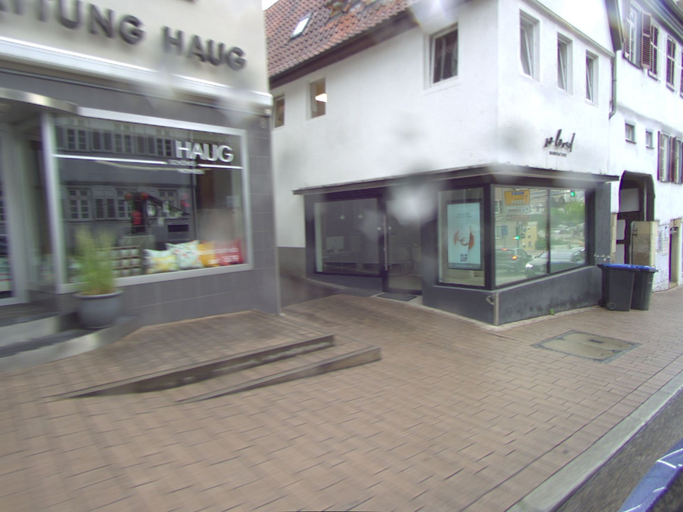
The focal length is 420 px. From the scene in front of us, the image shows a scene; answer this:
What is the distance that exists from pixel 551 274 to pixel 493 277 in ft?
7.59

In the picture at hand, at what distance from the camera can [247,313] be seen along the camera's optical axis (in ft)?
22.0

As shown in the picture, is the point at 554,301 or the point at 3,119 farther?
the point at 554,301

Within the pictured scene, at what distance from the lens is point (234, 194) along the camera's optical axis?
708 centimetres

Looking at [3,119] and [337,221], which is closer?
[3,119]

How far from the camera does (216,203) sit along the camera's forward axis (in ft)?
26.4

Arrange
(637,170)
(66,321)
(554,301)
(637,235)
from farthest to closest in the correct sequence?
(637,235) > (637,170) > (554,301) > (66,321)

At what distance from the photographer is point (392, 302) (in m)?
8.65

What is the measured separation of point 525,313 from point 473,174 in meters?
2.74

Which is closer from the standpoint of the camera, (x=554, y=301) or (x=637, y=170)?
(x=554, y=301)

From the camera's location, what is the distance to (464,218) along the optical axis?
37.5ft

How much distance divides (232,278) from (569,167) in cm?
733

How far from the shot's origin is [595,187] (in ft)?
34.1

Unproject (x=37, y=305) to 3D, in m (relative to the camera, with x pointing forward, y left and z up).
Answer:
(5.33, 3.89, -0.61)

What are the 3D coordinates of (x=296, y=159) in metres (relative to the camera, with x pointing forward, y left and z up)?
(11.16, 1.18, 2.46)

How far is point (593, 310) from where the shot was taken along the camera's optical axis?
9367 mm

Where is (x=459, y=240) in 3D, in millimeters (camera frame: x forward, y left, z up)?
(11379, -3132, 392)

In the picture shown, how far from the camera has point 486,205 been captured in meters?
7.48

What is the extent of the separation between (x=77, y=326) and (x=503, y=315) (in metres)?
6.48

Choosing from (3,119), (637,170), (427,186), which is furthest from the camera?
(637,170)

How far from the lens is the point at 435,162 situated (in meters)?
8.20

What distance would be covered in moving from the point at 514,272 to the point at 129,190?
868 centimetres

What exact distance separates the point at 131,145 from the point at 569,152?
31.2ft
